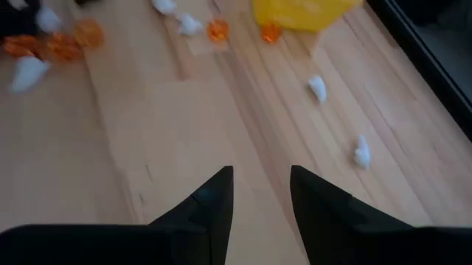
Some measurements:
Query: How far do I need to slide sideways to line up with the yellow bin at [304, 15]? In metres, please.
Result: 0.062 metres to the right
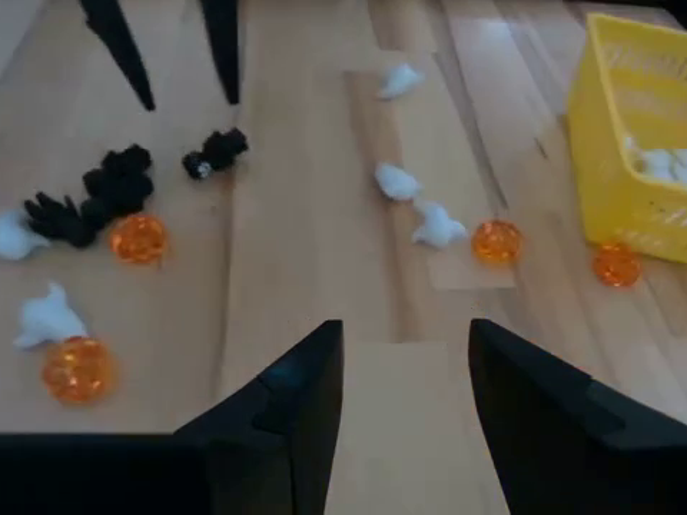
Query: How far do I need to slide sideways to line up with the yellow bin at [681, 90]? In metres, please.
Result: 0.198 metres to the right
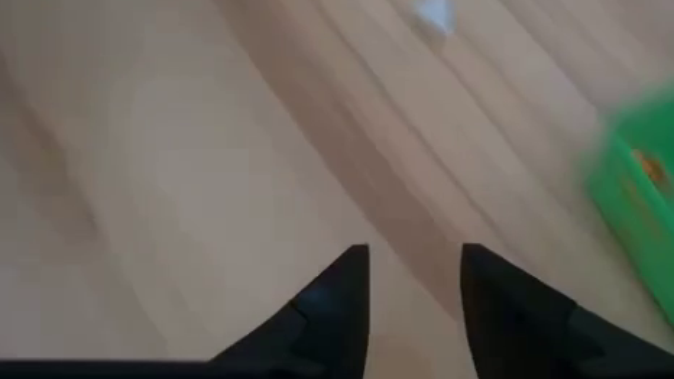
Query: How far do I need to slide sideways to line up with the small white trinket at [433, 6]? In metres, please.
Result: 0.026 metres to the right
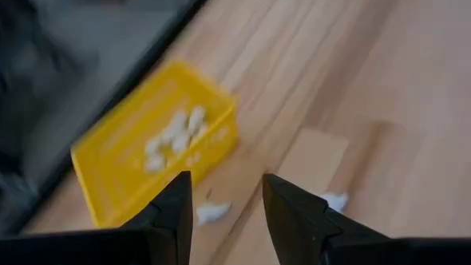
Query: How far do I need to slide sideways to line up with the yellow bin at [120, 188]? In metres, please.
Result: 0.110 metres to the left
